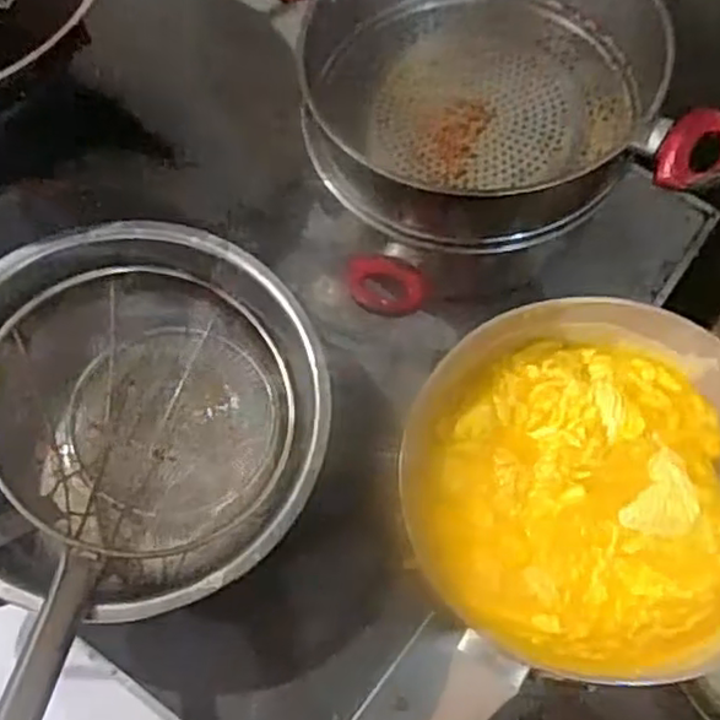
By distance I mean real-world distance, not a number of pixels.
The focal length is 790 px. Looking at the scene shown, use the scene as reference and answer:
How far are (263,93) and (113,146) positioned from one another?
0.202 meters

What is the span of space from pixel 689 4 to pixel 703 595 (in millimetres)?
608

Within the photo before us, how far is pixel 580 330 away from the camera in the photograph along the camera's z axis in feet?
2.306

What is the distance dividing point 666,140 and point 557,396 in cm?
23.8

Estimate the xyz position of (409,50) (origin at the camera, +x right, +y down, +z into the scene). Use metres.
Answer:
(0.047, -0.321, 0.866)

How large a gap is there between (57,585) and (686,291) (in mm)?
732

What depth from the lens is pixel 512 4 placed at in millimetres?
887

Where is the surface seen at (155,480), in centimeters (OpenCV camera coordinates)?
(-20.8, 12.4, 76.7)

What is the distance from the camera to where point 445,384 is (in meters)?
0.667

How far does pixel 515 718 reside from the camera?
2.375 feet

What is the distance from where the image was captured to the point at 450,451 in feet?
2.117

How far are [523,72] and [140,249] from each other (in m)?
0.438

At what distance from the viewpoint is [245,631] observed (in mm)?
760

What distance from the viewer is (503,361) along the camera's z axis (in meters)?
0.683

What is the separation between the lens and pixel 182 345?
2.712 feet

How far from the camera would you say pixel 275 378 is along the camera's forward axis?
2.644 feet

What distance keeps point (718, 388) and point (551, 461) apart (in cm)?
15.1

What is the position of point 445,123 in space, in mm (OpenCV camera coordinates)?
(83, -237, 836)
